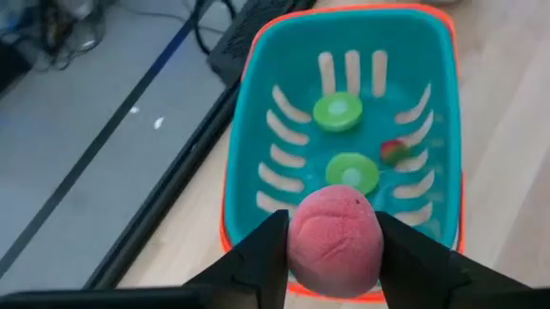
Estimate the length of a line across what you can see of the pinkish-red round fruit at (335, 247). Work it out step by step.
Real size: about 3.4 cm
Edge pixels: (335, 184), (335, 297)
Size in pixels = 297 - 184 = 113 px
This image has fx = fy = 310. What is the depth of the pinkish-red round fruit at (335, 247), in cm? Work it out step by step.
Distance = focal length * real size / size in pixels = 310 * 3.4 / 113 = 9.3 cm
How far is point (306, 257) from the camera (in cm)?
8.7
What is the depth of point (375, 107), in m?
0.324
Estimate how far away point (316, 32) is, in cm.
27.7
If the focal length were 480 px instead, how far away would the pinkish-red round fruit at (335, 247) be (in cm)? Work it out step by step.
Distance = focal length * real size / size in pixels = 480 * 3.4 / 113 = 14.4 cm
